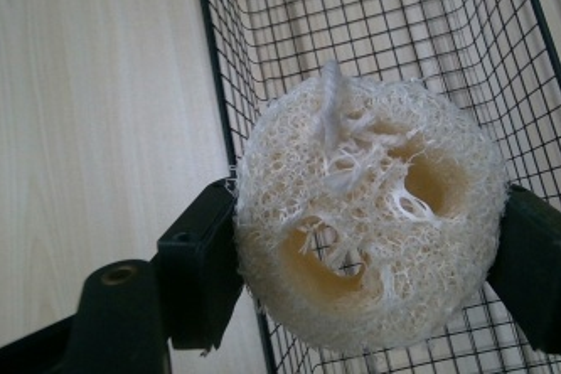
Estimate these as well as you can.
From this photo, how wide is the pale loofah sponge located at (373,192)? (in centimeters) Best guess: 5.0cm.
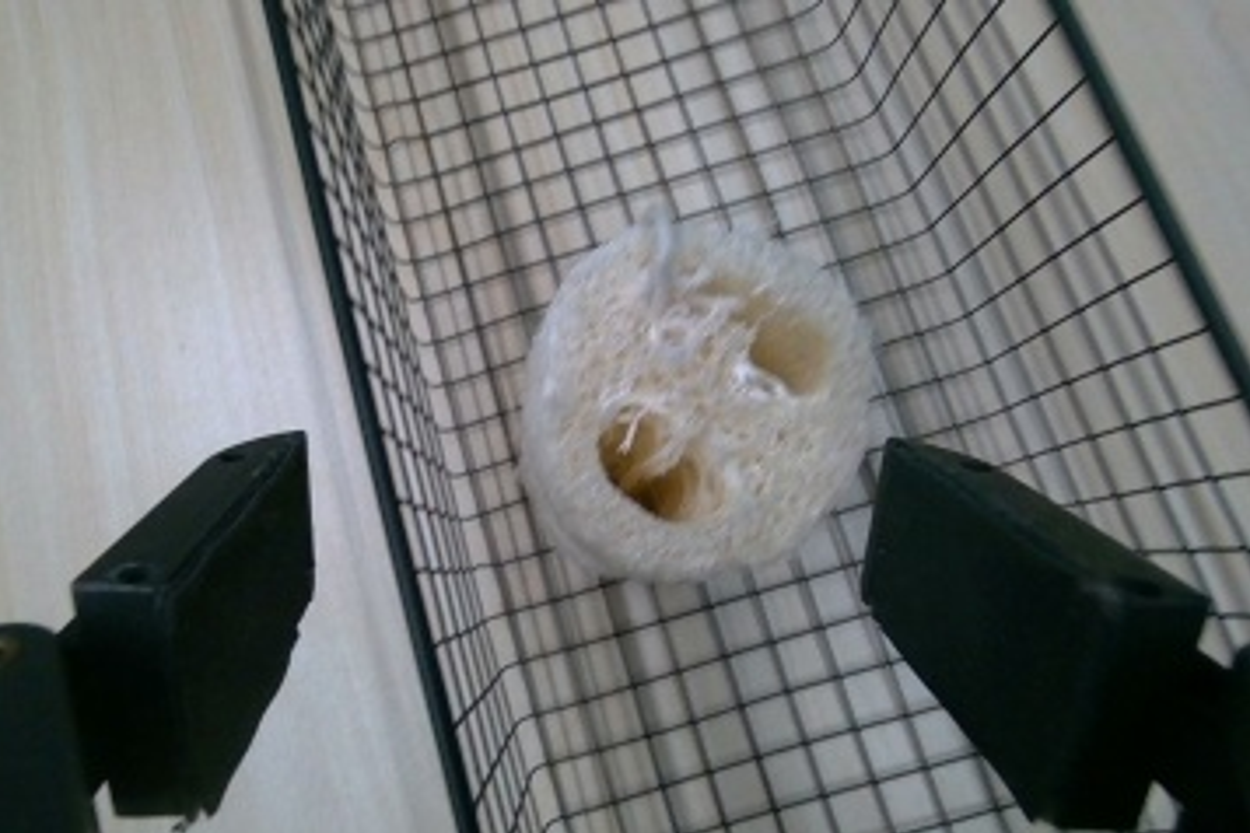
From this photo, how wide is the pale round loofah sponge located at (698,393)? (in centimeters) Best guess: 5.7cm.
